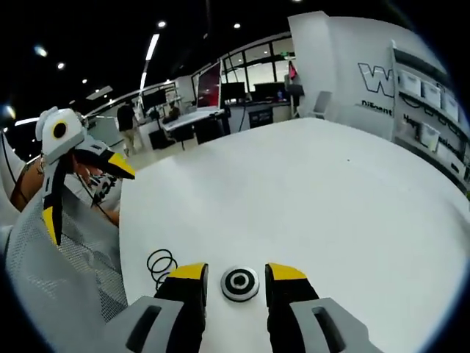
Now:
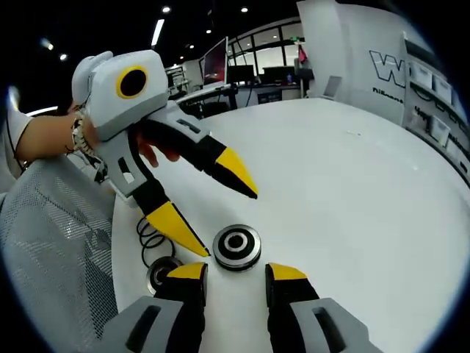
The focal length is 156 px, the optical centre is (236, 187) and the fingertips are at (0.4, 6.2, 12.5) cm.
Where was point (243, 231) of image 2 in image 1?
[245, 271]
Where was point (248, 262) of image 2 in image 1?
[250, 296]
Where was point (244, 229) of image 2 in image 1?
[246, 270]
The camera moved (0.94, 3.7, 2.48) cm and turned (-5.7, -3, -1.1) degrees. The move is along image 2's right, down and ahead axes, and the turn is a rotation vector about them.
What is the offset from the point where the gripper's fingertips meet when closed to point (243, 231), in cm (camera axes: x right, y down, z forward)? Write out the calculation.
Same point in image 1: (245, 271)
Lens distortion: too large to triangulate
Depth by eye: about 13.4 cm
Right of the camera = (x - centre x) * depth / focal length = (243 - 236) * 13.4 / 156 = 0.6 cm
Down from the camera = (y - centre y) * depth / focal length = (231 - 187) * 13.4 / 156 = 3.8 cm
From the fingertips = (right, down, depth) - fingertips = (0.6, 3.8, 13.4) - (0.4, 6.2, 12.5) = (0.2, -2.4, 0.9) cm
Is that point where the fingertips would close? no
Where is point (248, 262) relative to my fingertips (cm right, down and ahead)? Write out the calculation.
Same point in image 1: (250, 296)
Lens distortion: too large to triangulate
Depth by eye: about 11.5 cm
Right of the camera: about 1.0 cm
Down from the camera: about 6.1 cm
From the fingertips = (right, down, depth) - fingertips = (1.0, 6.1, 11.5) - (0.4, 6.2, 12.5) = (0.6, -0.1, -1.0) cm
Is that point where the fingertips would close? yes
